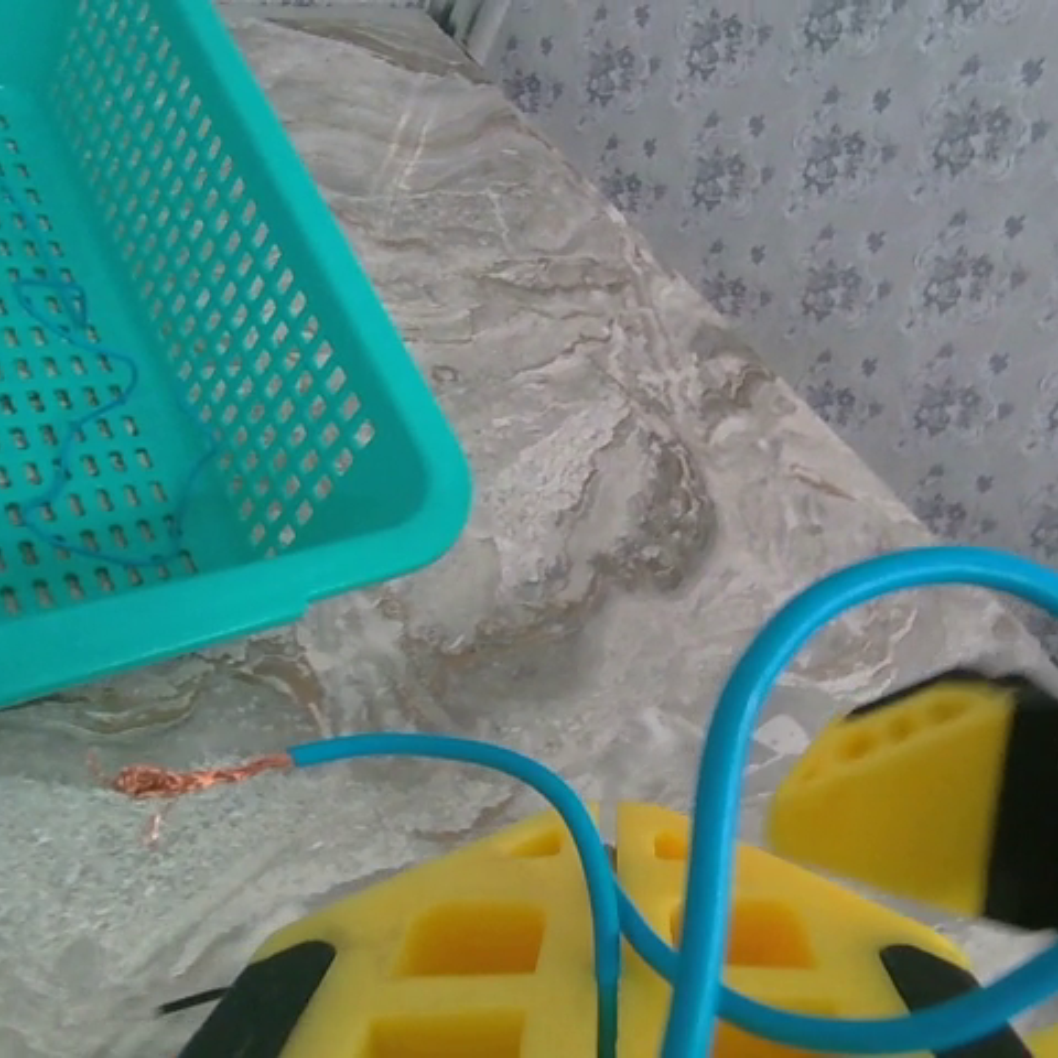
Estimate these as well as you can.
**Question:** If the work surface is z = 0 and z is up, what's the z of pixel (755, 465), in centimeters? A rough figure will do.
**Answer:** 0 cm

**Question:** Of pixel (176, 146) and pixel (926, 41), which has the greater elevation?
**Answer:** pixel (926, 41)

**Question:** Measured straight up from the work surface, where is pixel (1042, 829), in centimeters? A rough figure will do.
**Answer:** 15 cm

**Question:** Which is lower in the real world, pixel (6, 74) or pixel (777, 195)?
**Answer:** pixel (6, 74)

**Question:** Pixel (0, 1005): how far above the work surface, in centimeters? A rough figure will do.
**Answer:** 0 cm

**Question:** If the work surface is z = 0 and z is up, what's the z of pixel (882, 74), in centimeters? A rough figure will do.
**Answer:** 15 cm

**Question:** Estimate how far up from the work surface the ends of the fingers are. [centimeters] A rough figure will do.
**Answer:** 20 cm

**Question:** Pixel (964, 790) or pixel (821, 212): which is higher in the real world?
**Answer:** pixel (964, 790)

